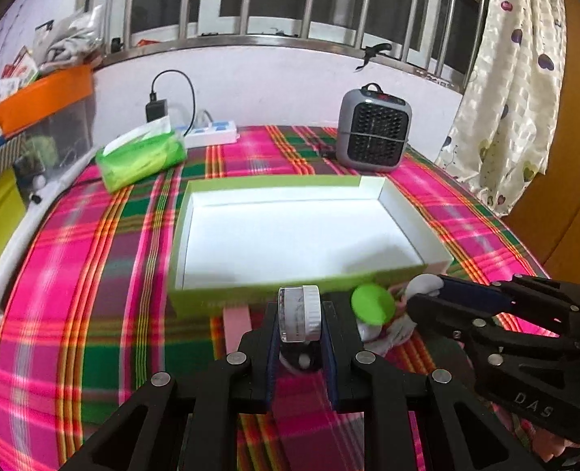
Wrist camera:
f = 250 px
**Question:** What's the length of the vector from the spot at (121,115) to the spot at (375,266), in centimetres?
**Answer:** ~62.9 cm

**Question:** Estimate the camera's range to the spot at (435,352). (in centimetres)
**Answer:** About 16.1 cm.

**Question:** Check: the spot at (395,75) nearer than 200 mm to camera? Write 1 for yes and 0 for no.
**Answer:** 0

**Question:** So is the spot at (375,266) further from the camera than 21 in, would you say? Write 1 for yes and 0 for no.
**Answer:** 0

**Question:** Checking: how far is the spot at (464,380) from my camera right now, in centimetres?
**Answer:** Close to 13.9 cm.

